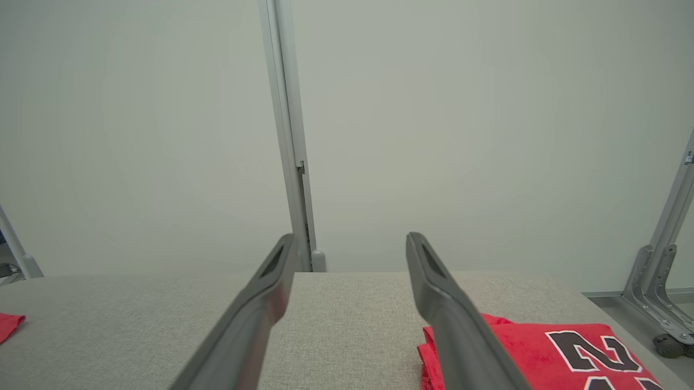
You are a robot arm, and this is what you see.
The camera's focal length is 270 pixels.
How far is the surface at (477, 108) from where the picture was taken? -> 0.609 m
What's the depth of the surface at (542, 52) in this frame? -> 0.558 m
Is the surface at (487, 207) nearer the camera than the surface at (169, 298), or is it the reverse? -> the surface at (169, 298)
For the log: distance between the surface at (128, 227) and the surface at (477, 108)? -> 1.025 m
